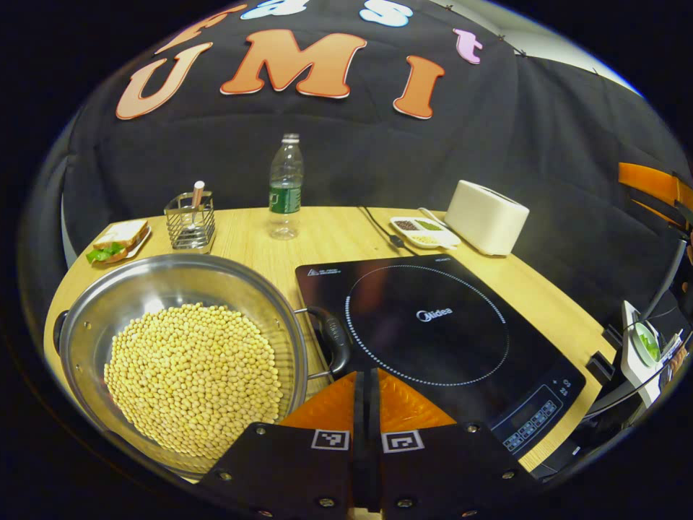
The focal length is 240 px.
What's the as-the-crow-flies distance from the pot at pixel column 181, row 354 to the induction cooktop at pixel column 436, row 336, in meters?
0.265 m
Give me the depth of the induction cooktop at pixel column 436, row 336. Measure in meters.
0.213 m
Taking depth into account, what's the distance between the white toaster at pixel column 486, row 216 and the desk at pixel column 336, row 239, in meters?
0.363 m
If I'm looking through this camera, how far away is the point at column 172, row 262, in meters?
0.223 m
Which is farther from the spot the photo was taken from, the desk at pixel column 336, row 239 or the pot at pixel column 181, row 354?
the desk
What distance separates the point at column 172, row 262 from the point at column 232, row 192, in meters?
0.458 m
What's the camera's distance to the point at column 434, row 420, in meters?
0.071 m
